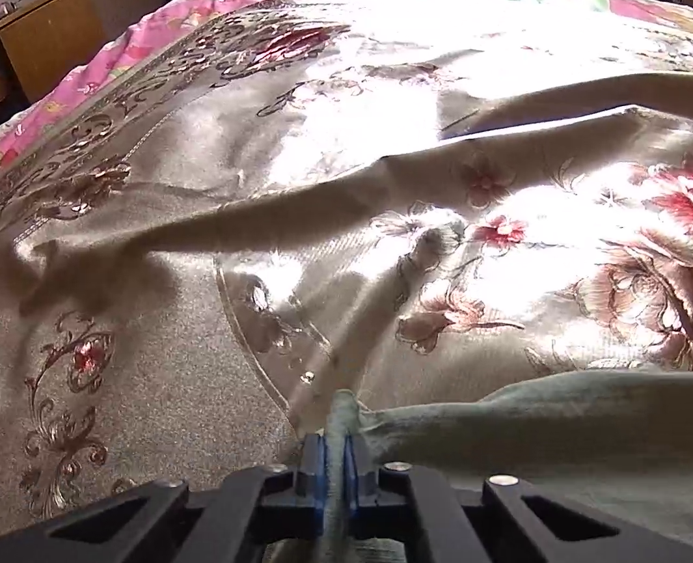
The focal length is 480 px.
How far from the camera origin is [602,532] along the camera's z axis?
63 millimetres

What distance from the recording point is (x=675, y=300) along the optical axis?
0.20m

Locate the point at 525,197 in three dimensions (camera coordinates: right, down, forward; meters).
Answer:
(0.108, -0.053, 0.279)

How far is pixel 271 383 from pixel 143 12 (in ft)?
7.52

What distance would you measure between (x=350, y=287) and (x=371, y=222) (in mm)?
52

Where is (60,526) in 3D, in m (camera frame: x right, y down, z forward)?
(-0.047, 0.039, 0.062)

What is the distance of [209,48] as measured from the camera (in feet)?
1.90

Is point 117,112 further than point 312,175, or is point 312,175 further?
point 117,112

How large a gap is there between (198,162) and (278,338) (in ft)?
0.62

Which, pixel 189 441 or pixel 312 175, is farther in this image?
pixel 312 175

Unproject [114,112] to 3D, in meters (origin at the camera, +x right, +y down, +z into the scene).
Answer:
(-0.250, -0.191, 0.467)

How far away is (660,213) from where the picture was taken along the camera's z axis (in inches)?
9.75

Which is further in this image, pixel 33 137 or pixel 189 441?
pixel 33 137

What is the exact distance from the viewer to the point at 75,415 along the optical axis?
194 millimetres

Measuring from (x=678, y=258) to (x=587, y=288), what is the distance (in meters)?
0.07

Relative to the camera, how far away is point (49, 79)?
1017 millimetres

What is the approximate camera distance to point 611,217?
252 mm

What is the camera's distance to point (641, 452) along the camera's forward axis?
0.364 feet

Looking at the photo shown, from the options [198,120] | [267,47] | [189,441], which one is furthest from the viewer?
[267,47]

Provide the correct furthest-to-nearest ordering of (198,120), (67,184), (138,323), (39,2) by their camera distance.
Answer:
1. (39,2)
2. (198,120)
3. (67,184)
4. (138,323)

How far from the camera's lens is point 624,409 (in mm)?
119

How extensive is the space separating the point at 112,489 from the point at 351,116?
0.30 meters

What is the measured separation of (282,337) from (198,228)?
0.09 metres
